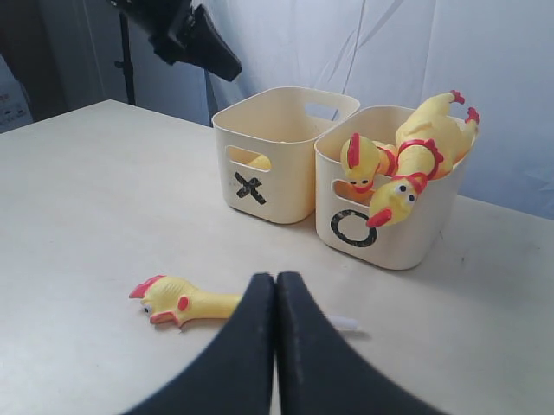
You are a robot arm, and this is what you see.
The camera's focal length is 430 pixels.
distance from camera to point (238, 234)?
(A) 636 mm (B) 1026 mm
(A)

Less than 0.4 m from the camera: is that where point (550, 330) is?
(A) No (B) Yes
(A)

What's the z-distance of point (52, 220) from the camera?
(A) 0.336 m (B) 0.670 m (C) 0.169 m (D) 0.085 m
(B)

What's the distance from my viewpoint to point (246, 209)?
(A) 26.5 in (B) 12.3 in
(A)

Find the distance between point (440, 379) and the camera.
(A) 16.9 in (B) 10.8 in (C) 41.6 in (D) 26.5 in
(A)

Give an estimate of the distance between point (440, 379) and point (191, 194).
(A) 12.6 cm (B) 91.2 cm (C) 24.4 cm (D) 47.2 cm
(D)

